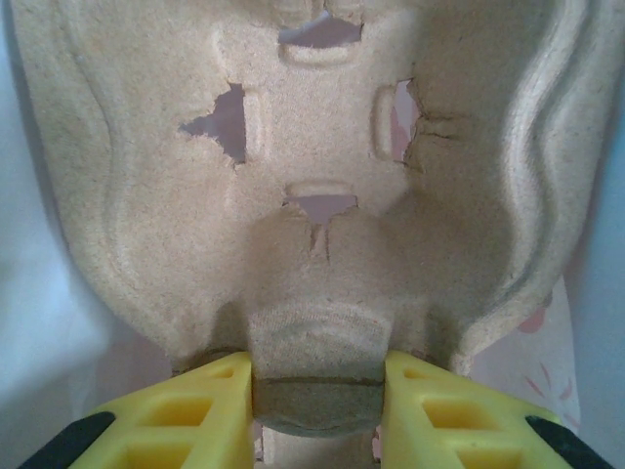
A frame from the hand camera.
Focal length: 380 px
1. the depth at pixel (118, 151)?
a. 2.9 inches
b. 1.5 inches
a. 2.9 inches
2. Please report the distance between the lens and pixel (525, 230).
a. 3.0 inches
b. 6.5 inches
a. 3.0 inches
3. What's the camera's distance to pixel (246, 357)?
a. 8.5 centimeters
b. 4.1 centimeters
a. 8.5 centimeters
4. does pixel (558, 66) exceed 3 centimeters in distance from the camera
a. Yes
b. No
a. Yes
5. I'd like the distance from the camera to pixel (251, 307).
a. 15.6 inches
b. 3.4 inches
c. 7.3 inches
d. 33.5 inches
b. 3.4 inches
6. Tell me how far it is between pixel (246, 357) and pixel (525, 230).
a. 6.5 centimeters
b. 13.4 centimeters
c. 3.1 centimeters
a. 6.5 centimeters
